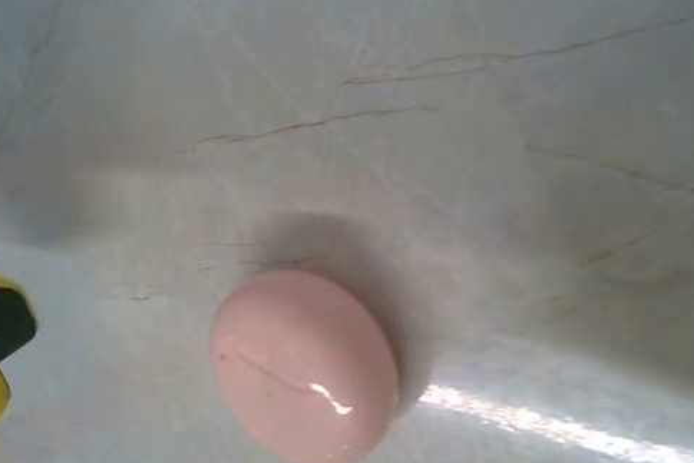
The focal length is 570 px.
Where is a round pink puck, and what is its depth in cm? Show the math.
Location: (304, 361)
Edges: (244, 286), (367, 451)
Apparent span = sqrt((367 - 244)^2 + (451 - 286)^2) = 206 px
True span: about 4.7 cm
Depth = focal length * true span / apparent span = 570 * 4.7 / 206 = 13.0 cm
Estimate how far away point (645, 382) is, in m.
0.10
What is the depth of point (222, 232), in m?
0.15
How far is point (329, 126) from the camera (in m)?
0.12
